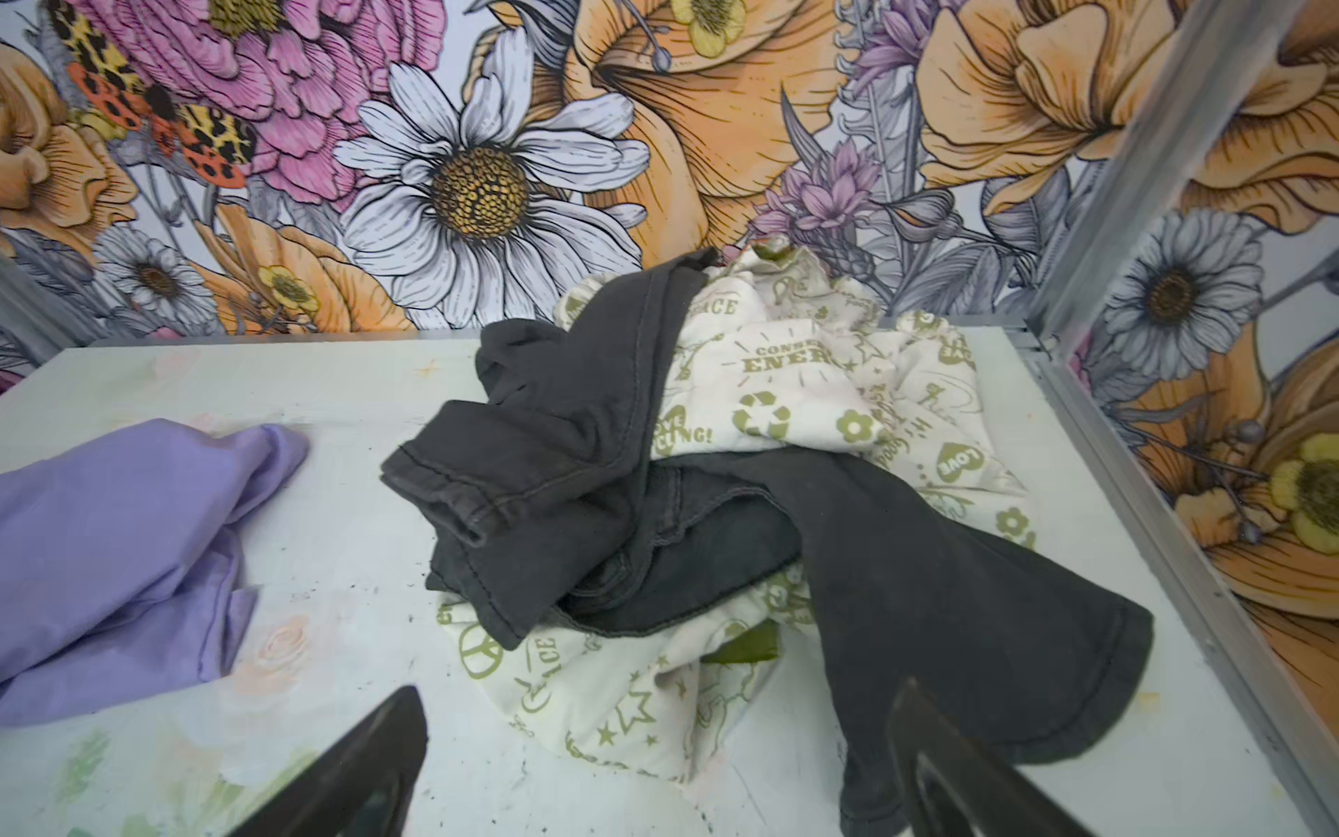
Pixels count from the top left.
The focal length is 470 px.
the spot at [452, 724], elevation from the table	0.0 centimeters
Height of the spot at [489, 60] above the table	22.2 centimeters
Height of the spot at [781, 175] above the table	12.4 centimeters
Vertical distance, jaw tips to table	19.2 centimeters
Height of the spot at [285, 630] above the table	0.0 centimeters
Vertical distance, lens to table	29.6 centimeters
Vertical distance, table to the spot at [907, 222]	7.8 centimeters
